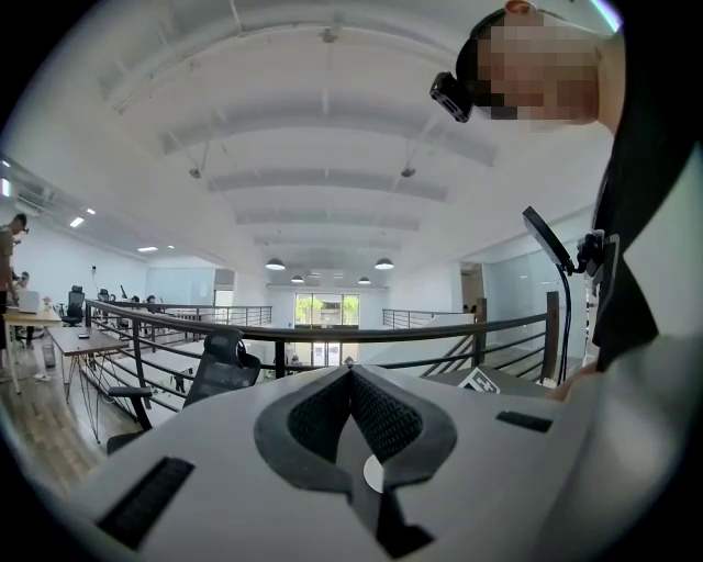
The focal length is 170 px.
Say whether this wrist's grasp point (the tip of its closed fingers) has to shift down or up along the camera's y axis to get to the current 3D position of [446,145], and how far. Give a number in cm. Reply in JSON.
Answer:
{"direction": "up", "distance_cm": 226.2}

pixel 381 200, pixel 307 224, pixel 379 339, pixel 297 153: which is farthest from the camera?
pixel 307 224

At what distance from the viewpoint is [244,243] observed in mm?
5036

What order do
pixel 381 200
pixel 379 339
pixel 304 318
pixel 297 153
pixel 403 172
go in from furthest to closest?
pixel 304 318
pixel 381 200
pixel 297 153
pixel 403 172
pixel 379 339

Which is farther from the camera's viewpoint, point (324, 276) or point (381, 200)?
point (324, 276)

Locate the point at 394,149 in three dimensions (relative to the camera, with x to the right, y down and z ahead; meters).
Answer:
(0.786, -2.390, 2.455)

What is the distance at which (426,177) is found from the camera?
9.932 ft

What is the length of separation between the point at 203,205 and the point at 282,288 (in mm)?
4784

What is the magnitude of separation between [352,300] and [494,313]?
218.04 inches

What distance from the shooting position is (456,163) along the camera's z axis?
2.468 meters

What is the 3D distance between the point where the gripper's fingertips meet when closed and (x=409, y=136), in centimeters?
305.7

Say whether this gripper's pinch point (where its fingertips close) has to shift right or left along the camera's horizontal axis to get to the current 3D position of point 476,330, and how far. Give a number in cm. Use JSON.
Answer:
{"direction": "right", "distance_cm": 94.1}

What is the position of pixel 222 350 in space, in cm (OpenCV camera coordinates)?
(-62.2, 32.8, 65.8)

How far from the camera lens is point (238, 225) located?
4.580 metres

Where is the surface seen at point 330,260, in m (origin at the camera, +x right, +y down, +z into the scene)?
(-0.931, -1.017, 7.390)

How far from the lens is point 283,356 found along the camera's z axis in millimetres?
920

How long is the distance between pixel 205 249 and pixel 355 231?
440.6cm

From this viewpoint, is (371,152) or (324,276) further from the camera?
(324,276)

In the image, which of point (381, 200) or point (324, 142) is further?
point (381, 200)

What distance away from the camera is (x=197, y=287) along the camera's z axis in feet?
15.323

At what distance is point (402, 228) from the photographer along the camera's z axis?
4.983 metres

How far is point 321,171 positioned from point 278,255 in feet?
15.061

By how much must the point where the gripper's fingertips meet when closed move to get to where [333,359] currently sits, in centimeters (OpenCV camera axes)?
(-94.0, 403.9, 832.4)

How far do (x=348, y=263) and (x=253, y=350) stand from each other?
5932 mm

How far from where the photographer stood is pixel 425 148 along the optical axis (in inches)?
87.71

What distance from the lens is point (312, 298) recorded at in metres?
7.357

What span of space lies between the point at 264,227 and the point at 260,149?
300.0 cm
